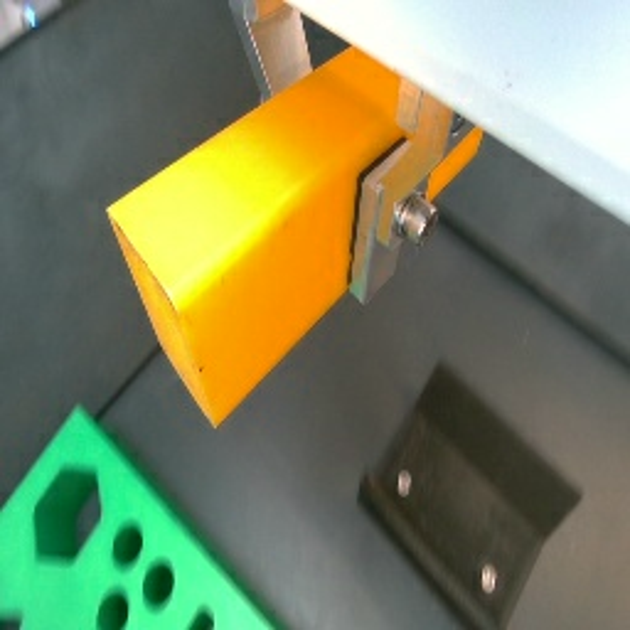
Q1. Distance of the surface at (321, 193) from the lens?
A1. 107 mm

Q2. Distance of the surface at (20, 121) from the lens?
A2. 300 mm

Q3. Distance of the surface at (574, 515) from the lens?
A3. 297 mm

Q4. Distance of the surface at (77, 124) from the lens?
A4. 318 mm

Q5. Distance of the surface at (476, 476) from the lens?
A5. 306 mm

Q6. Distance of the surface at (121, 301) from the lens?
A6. 350 mm

